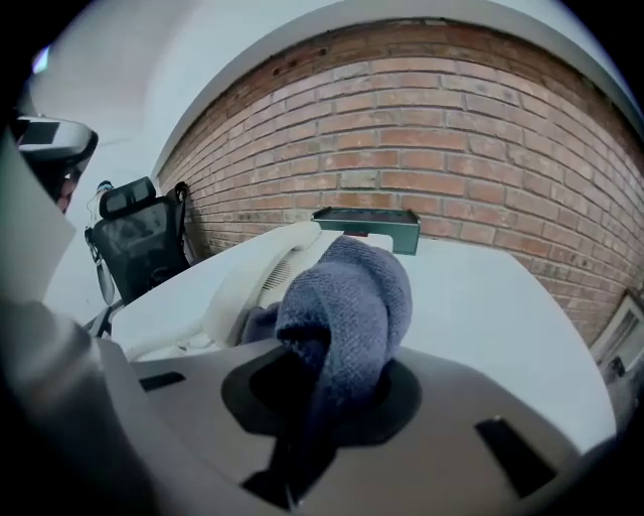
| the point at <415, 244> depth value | 29 cm |
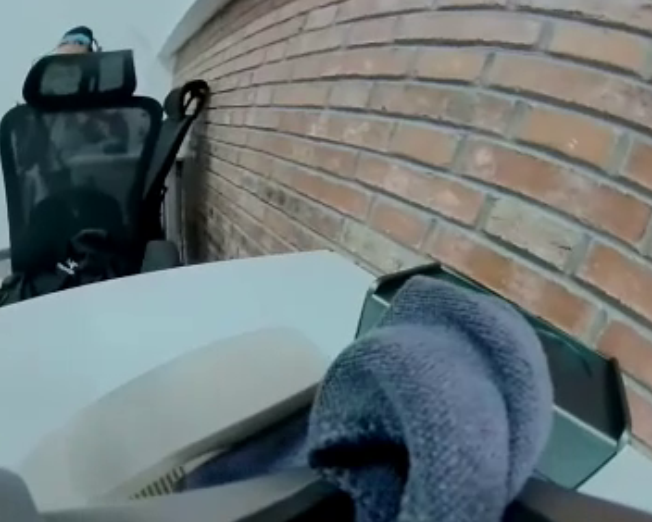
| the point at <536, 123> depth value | 25 cm |
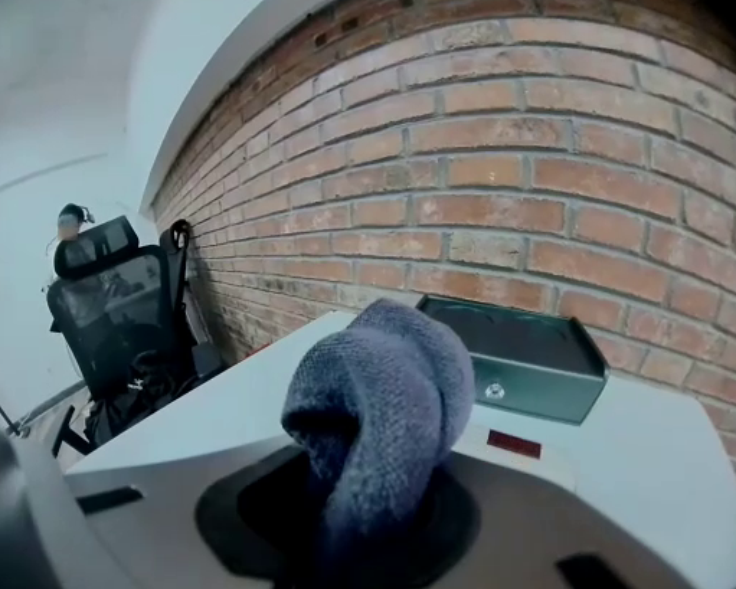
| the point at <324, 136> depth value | 41 cm |
